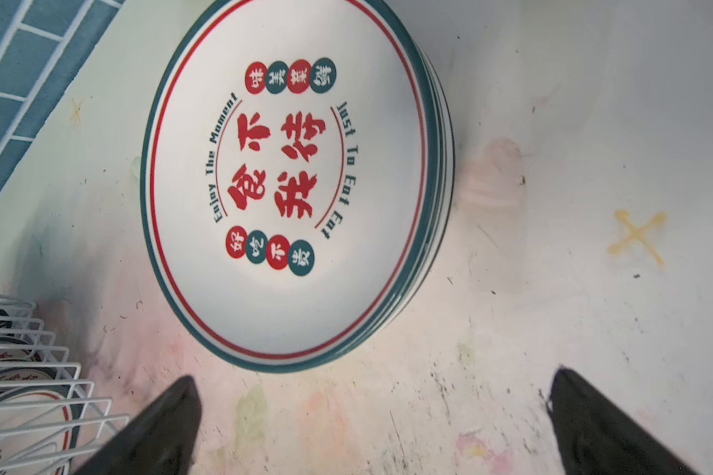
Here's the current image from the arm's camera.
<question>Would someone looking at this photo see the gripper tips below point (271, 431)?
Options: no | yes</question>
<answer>no</answer>
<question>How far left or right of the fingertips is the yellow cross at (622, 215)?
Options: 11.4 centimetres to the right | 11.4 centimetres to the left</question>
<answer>11.4 centimetres to the right</answer>
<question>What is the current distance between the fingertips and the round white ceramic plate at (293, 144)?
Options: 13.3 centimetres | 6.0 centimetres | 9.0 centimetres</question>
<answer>13.3 centimetres</answer>
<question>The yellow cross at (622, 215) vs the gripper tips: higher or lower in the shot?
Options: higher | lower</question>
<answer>higher</answer>
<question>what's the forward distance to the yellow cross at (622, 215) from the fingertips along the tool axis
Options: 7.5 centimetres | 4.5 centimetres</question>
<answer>7.5 centimetres</answer>
